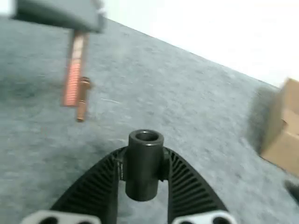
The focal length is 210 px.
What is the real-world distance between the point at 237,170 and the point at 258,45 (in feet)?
0.863

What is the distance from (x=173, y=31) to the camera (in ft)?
1.483

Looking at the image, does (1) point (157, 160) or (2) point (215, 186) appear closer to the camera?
(1) point (157, 160)

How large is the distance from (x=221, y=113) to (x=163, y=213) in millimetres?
185

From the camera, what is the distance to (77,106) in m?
0.264

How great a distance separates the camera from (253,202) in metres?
0.221

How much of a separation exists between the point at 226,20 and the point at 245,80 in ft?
0.388

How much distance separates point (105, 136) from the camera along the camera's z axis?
0.243 metres

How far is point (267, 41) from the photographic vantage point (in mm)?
387

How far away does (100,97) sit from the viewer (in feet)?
0.952

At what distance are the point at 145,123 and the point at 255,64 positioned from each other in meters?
0.281

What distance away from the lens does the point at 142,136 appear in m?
0.126

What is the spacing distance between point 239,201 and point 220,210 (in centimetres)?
16.3

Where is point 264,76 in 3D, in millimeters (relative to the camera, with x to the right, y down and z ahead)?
(220, -71, 425)

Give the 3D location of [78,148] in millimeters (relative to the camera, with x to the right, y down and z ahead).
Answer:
(-81, 39, 224)

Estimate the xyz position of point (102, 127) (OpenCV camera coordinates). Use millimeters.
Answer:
(-62, 19, 251)

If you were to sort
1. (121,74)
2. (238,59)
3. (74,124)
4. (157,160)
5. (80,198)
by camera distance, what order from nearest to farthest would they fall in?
(80,198), (157,160), (74,124), (121,74), (238,59)

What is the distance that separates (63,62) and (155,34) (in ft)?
0.736

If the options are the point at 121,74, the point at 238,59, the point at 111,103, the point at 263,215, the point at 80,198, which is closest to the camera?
the point at 80,198

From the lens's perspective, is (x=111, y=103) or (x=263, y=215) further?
(x=111, y=103)

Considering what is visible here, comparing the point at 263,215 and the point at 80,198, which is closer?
the point at 80,198

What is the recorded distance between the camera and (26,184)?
186 millimetres

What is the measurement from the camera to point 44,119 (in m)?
0.243
